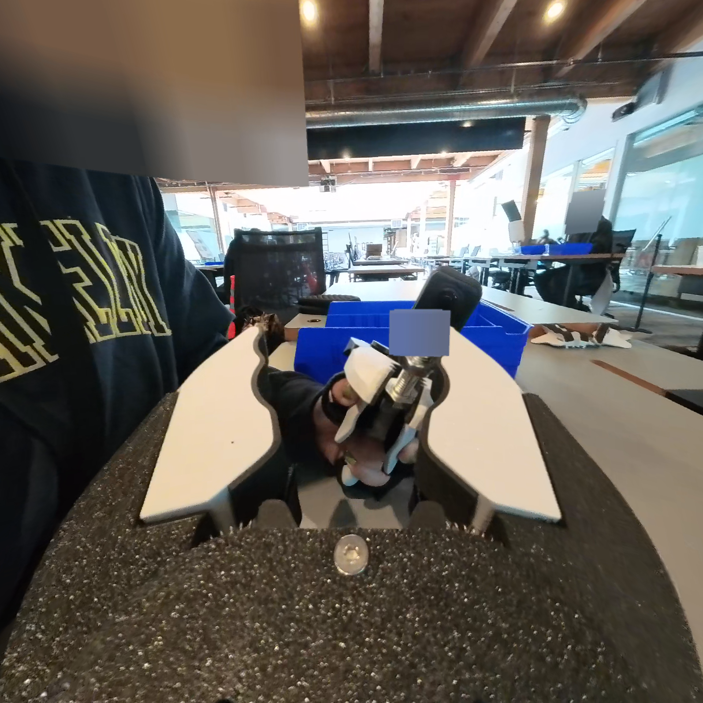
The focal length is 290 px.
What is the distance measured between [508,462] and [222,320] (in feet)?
1.204

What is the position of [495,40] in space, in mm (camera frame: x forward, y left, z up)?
(3528, -1719, 3716)

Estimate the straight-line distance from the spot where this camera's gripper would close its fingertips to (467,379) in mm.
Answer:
65

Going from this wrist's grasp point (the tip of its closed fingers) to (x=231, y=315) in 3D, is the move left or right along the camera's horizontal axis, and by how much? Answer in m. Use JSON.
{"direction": "left", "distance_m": 0.156}

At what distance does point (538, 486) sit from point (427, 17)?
486.5 cm

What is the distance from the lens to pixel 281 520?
0.056m

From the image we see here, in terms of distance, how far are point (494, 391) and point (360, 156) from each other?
18.023 ft

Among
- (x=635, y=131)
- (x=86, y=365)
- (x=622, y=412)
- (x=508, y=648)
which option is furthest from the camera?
(x=635, y=131)

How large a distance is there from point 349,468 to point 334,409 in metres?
0.055

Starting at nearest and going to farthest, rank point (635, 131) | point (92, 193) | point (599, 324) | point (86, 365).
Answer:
point (86, 365)
point (92, 193)
point (599, 324)
point (635, 131)

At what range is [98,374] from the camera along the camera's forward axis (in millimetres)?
189

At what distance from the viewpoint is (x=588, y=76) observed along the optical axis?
387.7cm

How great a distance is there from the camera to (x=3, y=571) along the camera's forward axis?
5.43 inches

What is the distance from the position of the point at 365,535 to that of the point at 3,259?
0.237m

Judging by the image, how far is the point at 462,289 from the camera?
0.232m

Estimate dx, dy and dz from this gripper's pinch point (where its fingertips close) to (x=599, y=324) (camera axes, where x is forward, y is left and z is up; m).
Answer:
(0.493, -0.533, 0.047)

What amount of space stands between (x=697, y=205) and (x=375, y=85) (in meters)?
4.241

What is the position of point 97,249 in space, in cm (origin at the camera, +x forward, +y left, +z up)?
(20.7, 17.8, 7.2)

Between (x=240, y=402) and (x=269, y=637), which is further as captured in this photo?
(x=240, y=402)

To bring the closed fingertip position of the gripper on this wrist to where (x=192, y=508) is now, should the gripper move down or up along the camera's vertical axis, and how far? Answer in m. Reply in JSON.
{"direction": "down", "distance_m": 0.042}

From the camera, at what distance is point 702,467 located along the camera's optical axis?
0.260 m

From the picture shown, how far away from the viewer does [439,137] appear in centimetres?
450.8

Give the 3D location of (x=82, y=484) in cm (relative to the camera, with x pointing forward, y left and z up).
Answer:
(18.8, 17.1, -8.5)

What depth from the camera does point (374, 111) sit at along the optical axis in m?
3.985

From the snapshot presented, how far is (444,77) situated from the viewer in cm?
388.3

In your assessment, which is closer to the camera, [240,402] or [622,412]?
[240,402]
